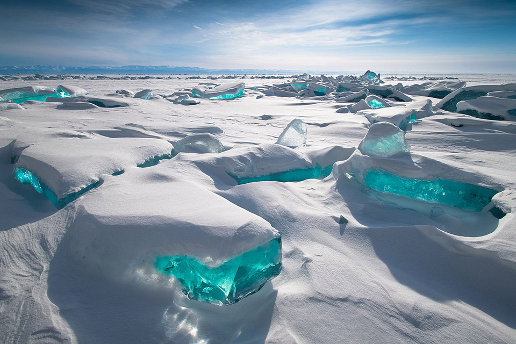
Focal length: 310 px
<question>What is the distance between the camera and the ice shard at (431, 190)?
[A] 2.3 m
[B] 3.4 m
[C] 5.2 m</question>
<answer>[A] 2.3 m</answer>
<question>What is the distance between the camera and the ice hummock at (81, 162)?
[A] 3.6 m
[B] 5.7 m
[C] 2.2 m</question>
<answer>[C] 2.2 m</answer>
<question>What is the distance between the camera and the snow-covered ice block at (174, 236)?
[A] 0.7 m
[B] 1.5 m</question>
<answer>[B] 1.5 m</answer>
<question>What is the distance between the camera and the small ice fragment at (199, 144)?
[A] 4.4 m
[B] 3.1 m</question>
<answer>[B] 3.1 m</answer>
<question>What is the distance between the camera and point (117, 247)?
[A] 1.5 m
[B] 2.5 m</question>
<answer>[A] 1.5 m</answer>
